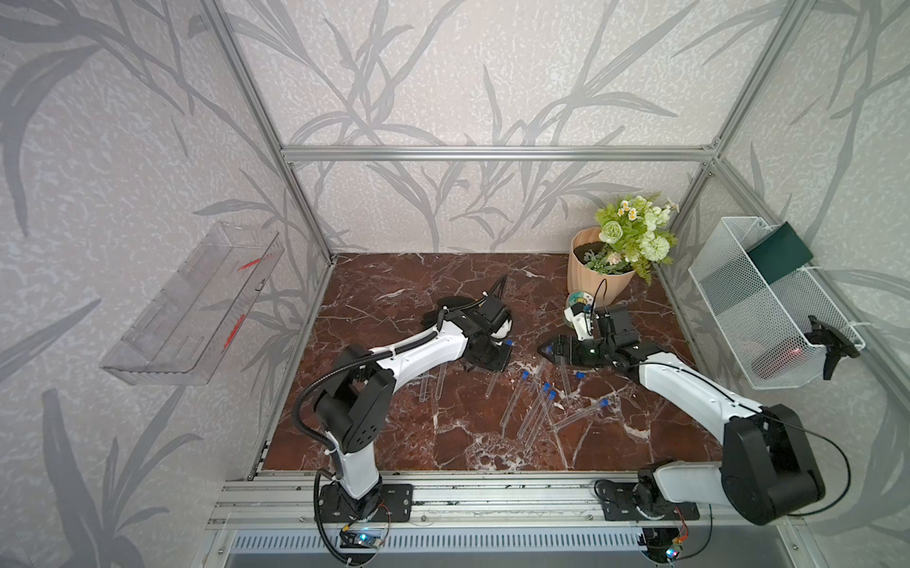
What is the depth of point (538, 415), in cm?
87.0
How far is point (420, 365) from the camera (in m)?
0.547
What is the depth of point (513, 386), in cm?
92.3
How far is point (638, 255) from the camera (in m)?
0.882
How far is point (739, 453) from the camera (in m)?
0.427
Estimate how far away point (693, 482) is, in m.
0.553
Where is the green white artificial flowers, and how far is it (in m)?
(628, 245), 0.882 m
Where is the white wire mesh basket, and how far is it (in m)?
(725, 271), 1.046 m
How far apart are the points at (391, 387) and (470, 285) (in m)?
0.700
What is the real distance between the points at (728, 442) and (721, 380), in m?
0.651
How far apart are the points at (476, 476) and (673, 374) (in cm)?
49.9
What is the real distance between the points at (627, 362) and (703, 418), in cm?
15.4
